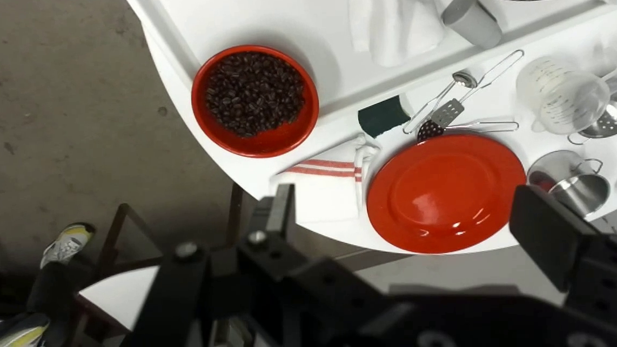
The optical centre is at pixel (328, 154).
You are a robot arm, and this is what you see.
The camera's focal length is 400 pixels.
Write the position of the grey cup relative to the camera as x, y, z, in millimeters, using the axes x forward, y right, z down.
(467, 172, -156)
